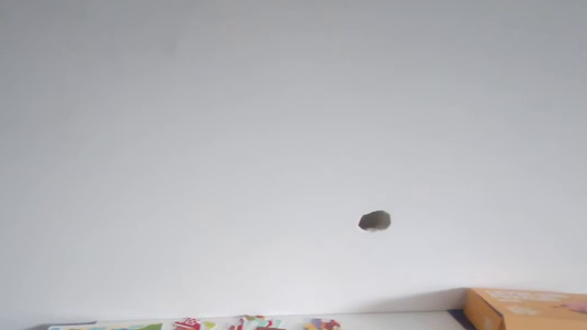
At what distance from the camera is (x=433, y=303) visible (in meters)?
0.522

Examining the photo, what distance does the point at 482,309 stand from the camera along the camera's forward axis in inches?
18.06

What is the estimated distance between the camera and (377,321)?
485 millimetres

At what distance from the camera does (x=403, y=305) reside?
51.6cm

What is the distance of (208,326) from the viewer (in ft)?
1.496
